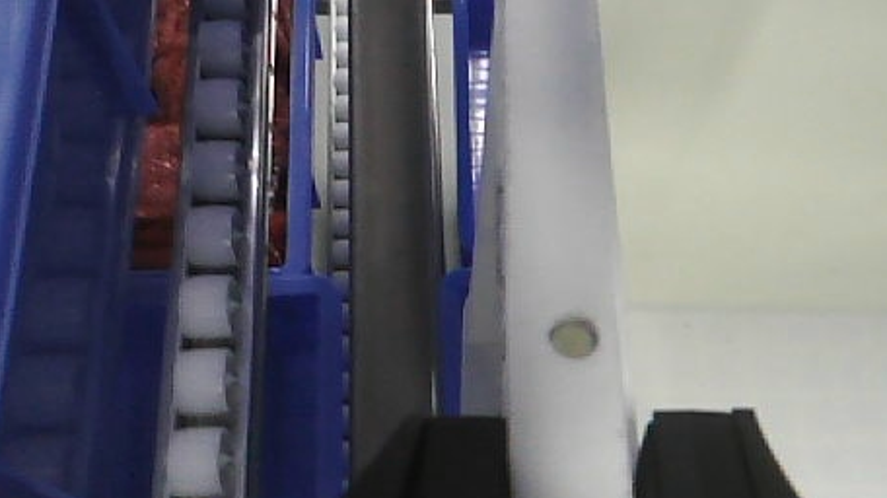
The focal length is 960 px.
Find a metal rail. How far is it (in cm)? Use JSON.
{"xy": [391, 142], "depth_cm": 46.0}
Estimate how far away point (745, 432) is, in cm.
10.2
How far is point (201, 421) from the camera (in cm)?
41.4
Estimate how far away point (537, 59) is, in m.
0.14
